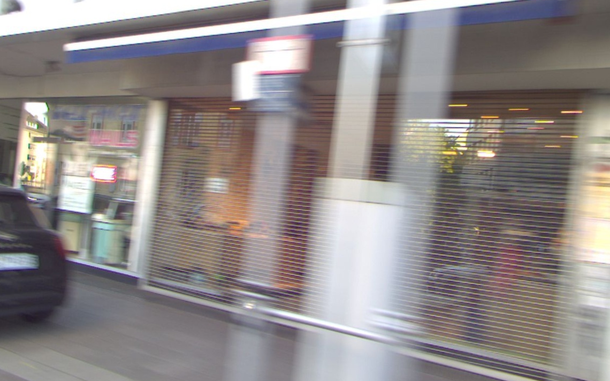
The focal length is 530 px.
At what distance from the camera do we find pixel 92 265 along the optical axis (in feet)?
28.8

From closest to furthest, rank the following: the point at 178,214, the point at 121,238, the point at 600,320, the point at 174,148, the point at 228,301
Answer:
the point at 600,320
the point at 228,301
the point at 178,214
the point at 174,148
the point at 121,238

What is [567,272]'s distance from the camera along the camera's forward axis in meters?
5.23

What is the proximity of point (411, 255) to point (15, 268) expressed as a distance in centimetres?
391

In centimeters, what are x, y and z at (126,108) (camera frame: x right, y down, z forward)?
(-298, -129, 876)

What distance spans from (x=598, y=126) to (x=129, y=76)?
6033mm

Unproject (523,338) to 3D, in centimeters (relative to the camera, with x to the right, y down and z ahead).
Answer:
(243, 160, 589)

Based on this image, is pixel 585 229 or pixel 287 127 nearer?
pixel 287 127

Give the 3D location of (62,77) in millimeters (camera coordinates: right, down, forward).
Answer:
(-4425, -1962, 9625)

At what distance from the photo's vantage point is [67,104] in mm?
10045

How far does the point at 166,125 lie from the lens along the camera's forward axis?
8.22m

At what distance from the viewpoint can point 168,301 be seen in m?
7.55

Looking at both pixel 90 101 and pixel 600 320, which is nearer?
pixel 600 320

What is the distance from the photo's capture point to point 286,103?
116 inches

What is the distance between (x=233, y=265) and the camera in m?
8.21

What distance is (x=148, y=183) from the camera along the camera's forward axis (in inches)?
328

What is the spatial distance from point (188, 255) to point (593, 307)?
18.9 ft

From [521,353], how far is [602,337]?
0.94 metres

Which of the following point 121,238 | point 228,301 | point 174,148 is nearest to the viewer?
point 228,301

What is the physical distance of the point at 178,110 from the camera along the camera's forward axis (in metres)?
8.48

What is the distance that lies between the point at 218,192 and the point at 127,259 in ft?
11.8

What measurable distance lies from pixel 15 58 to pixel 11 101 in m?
2.43

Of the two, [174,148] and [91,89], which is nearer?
[174,148]
